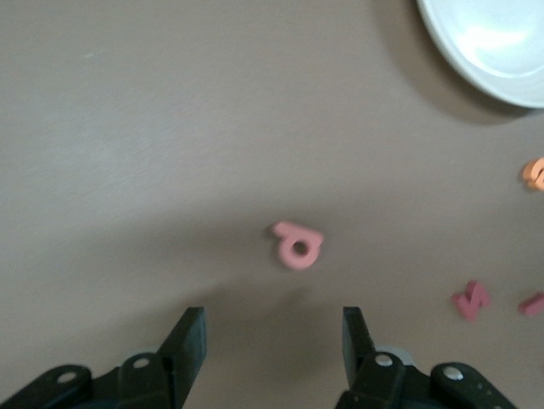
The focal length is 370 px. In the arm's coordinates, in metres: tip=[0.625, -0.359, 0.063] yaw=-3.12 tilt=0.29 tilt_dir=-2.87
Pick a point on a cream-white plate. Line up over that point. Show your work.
Cream-white plate: pixel (509, 18)
Going straight down, the gripper lands at: (248, 281)
Gap right in the image ≈ 0.209 m
Gap up in the image ≈ 0.187 m
Image right, in the arm's axes = (cos(yaw), sin(yaw)) = (cos(-3.12), sin(-3.12)) = (-1.000, -0.022)
Image up, in the arm's axes = (-sin(yaw), cos(yaw)) = (0.022, -1.000)
Move = gap right × image right + gap up × image up = 0.209 × (-1.000, -0.022) + 0.187 × (0.022, -1.000) = (-0.205, -0.192) m
Goal = tip + move = (0.625, -0.359) + (-0.205, -0.192) = (0.420, -0.551) m
Distance to move = √((-0.205)² + (-0.192)²) = 0.281 m
Lined up already (within 0.02 m)? 0.281 ≥ 0.02, so no
